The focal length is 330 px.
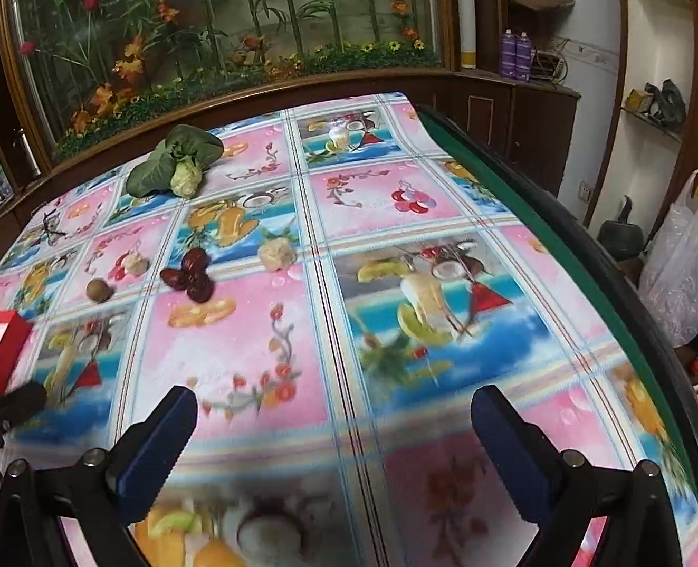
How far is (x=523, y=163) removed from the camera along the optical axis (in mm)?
1140

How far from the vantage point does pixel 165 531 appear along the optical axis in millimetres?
103

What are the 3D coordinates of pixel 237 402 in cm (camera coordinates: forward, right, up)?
(15.8, -5.9, -6.3)

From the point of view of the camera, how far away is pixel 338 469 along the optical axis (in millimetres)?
130

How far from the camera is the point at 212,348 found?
0.184 metres

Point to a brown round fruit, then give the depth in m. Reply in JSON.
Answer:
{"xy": [99, 290], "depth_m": 0.215}

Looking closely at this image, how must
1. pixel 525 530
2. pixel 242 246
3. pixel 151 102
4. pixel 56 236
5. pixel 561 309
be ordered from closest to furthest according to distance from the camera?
pixel 525 530, pixel 561 309, pixel 242 246, pixel 56 236, pixel 151 102

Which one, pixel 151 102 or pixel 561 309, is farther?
pixel 151 102

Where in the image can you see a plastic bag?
[685, 266]

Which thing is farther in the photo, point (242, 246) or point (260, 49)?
point (260, 49)

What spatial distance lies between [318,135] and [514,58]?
106.9cm

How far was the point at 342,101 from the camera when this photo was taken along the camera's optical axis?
43.3 centimetres

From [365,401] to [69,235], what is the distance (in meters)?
0.467

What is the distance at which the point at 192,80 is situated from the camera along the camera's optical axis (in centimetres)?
92.8

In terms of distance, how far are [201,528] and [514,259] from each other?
257 millimetres

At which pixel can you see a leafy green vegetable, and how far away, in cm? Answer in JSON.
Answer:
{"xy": [182, 168], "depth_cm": 32.1}

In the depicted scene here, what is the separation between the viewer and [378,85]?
3.307 feet

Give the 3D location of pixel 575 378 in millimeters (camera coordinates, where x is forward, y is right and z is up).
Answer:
(146, 130, -52)

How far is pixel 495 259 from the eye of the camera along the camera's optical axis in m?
0.220

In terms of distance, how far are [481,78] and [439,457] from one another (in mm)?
1274
